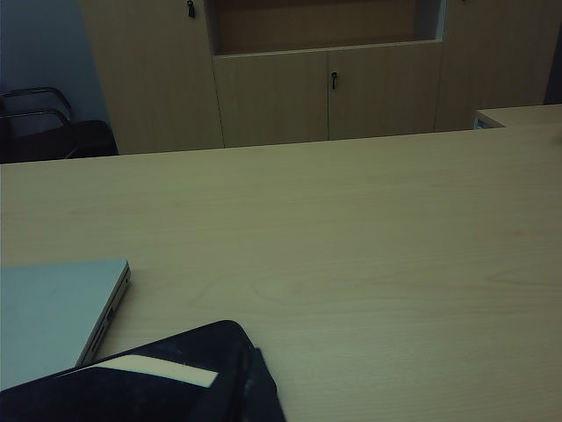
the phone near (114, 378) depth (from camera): 25.4 centimeters
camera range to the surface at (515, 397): 25.4 centimeters
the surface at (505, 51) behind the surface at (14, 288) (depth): 147.0 centimeters
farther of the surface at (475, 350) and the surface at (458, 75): The surface at (458, 75)
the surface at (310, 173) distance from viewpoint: 59.6 centimeters
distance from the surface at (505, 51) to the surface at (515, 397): 197.2 centimeters
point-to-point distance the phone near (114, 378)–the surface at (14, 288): 16.7 centimeters
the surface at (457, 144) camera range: 66.7 centimeters
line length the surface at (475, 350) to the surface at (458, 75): 185.7 centimeters
